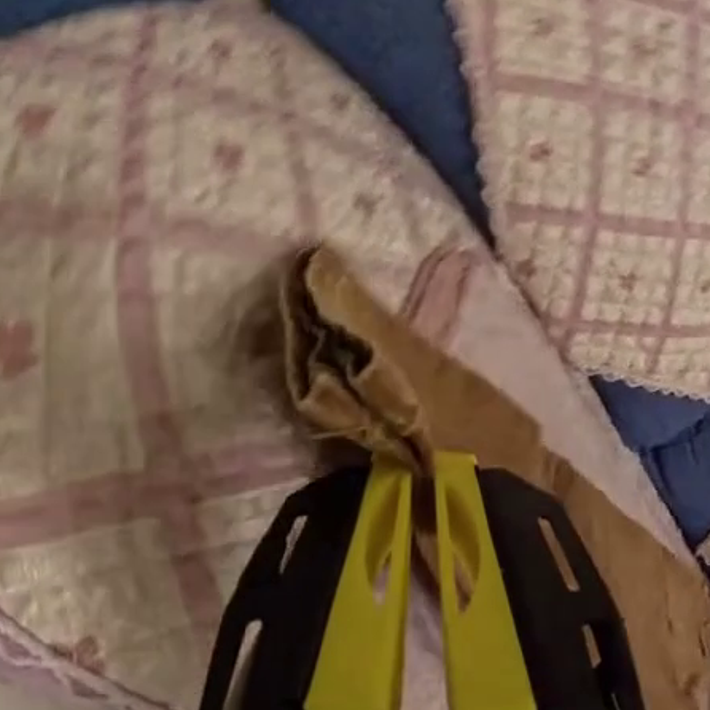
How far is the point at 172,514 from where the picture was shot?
0.363 meters

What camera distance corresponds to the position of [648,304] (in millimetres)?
925

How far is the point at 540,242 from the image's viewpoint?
911mm

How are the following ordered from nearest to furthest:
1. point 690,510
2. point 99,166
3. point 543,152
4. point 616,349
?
1. point 99,166
2. point 543,152
3. point 616,349
4. point 690,510

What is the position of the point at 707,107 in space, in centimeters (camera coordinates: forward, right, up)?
(72.8, 73.1, 60.4)

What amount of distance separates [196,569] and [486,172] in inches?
33.23

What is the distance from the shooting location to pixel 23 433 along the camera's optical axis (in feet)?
1.026

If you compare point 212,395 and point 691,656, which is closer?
point 212,395

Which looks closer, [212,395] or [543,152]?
[212,395]

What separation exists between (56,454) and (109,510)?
6.4cm

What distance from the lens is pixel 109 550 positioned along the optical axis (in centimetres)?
32.1

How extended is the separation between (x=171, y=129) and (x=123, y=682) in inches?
23.74

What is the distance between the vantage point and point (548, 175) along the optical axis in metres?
0.830

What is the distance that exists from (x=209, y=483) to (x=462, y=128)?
77.9 centimetres

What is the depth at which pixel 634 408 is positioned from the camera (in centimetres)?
110.0

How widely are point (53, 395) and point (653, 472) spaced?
5.387 ft

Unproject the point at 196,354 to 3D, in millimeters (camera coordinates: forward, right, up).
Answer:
(441, -158, 5)

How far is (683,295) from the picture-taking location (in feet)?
2.967

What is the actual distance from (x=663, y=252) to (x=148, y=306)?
1.013 meters

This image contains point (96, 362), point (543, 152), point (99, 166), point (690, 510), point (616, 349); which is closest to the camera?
point (96, 362)

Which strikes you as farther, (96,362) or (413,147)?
(413,147)

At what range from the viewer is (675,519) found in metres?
1.349

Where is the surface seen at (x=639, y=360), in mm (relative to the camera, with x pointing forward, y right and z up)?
(990, 710, 13)
